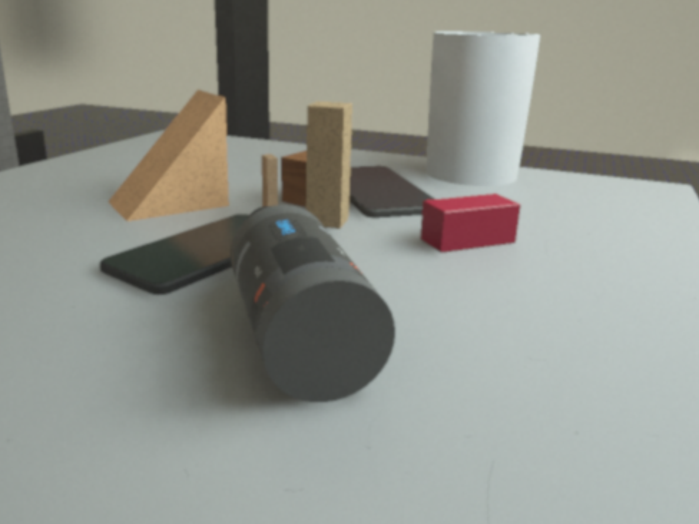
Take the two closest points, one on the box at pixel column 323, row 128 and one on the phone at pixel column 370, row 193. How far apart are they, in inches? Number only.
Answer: 0.7
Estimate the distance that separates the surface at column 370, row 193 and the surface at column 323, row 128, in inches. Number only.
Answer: 4.6
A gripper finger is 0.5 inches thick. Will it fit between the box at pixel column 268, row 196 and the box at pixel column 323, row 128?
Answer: yes
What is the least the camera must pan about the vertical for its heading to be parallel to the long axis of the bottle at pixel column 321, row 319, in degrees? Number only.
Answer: 18
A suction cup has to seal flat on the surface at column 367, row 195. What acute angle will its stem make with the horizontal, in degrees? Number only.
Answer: 90
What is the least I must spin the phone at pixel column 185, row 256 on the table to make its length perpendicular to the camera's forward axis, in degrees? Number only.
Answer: 55
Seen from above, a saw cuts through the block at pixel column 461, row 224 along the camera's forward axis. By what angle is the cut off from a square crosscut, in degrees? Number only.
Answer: 23
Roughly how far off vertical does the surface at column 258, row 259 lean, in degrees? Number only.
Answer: 41
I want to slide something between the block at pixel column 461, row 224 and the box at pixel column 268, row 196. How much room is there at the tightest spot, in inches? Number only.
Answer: 4.8
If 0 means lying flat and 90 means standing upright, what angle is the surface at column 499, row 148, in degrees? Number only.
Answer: 88
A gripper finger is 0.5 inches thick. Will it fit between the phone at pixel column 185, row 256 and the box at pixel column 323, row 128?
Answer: yes
